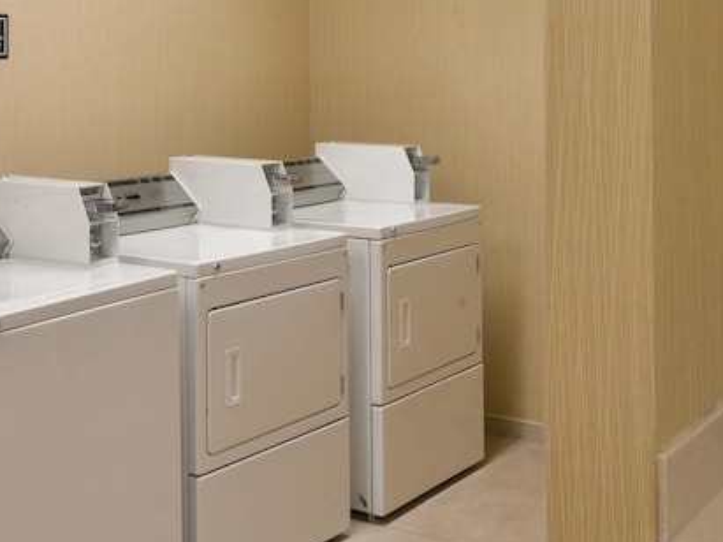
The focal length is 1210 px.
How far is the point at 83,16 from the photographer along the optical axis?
13.0ft

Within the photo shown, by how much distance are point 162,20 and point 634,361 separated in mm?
3136

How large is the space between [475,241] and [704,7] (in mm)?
2677

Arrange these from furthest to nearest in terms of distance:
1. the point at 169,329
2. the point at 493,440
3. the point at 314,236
the point at 493,440, the point at 314,236, the point at 169,329

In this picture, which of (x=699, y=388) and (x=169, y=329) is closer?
(x=699, y=388)

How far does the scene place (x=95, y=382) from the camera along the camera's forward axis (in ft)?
9.35

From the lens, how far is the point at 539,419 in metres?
4.82

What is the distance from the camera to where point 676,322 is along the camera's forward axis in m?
1.62

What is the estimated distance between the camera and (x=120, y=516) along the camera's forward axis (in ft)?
9.65

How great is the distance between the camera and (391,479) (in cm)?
402

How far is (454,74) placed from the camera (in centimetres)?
488

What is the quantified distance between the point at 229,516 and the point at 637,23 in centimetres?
220

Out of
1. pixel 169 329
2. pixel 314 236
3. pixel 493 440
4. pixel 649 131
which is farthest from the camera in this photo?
pixel 493 440

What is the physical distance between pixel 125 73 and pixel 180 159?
0.37 m

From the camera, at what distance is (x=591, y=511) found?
1.60 m

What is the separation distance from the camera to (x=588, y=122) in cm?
157

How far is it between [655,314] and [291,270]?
2091 mm

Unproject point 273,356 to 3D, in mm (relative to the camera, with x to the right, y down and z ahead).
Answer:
(-256, 248, 3482)

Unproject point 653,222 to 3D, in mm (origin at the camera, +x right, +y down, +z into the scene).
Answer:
(360, -59, 1526)

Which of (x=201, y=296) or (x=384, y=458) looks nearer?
(x=201, y=296)

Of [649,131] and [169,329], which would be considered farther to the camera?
[169,329]

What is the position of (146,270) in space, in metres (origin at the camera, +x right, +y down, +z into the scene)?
(-0.56, 0.00, 3.13)

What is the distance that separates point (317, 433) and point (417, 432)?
566mm
